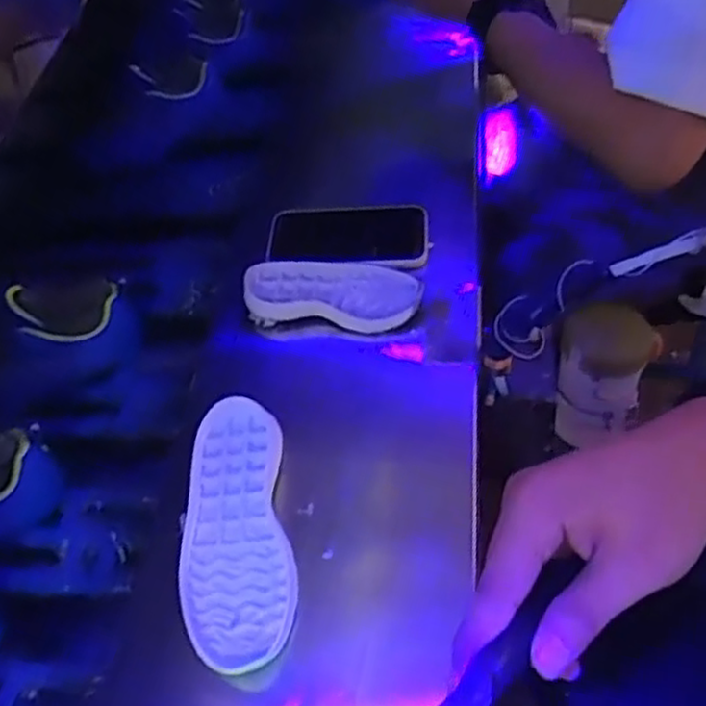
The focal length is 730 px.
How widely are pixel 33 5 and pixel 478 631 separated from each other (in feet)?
2.886

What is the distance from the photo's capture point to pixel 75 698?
546 millimetres

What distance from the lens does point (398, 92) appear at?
88.2 cm

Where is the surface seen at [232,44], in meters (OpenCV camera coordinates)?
(-0.161, -0.412, 0.966)

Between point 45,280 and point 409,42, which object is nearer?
point 45,280

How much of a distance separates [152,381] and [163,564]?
198 mm

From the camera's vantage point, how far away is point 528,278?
893 mm

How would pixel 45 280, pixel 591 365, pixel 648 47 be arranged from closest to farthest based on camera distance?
pixel 648 47 < pixel 591 365 < pixel 45 280

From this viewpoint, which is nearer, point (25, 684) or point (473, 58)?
point (25, 684)

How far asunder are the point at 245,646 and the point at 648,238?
640mm

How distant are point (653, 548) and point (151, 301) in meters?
0.588

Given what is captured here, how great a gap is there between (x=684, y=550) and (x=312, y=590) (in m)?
0.419

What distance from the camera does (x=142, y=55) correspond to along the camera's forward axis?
2.914 ft

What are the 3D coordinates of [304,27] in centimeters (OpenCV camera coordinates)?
(-7.7, -52.2, 115.4)

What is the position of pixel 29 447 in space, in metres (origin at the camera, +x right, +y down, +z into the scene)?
(-0.261, 0.076, 0.597)

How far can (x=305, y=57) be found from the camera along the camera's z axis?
1027mm

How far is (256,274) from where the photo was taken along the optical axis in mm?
686

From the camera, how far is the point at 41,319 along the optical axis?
26.32 inches

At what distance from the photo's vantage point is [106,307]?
0.693 m

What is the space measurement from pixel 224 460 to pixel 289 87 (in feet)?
1.864

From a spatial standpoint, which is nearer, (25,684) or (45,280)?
(25,684)

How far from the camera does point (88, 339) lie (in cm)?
68.6

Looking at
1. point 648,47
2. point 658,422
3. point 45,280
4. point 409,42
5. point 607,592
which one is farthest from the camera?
point 409,42
